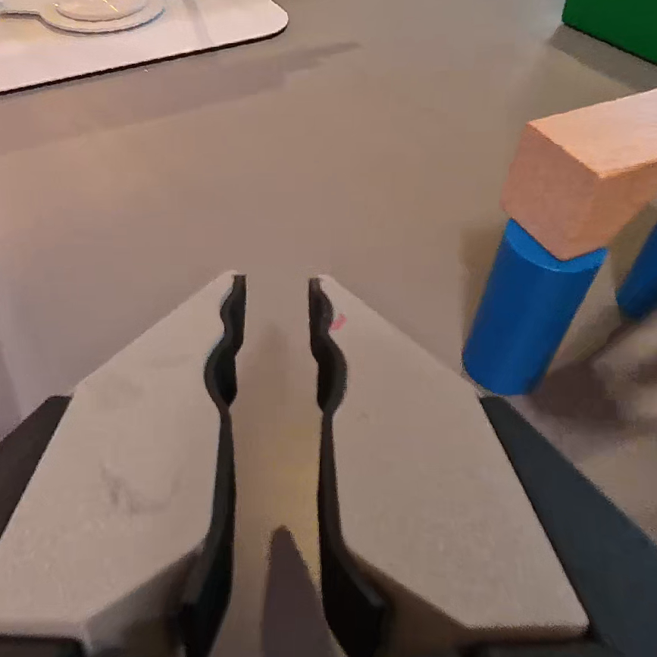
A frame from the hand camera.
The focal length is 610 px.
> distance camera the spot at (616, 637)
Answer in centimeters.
Depth: 6.5 cm.
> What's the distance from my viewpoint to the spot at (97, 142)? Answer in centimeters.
The spot at (97, 142) sits about 31.7 cm away.
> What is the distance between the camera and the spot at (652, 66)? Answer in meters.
Depth: 0.404 m.
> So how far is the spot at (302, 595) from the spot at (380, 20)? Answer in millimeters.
About 395 mm.
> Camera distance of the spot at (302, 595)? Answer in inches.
Depth: 6.7 in.
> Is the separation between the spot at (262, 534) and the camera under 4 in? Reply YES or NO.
NO
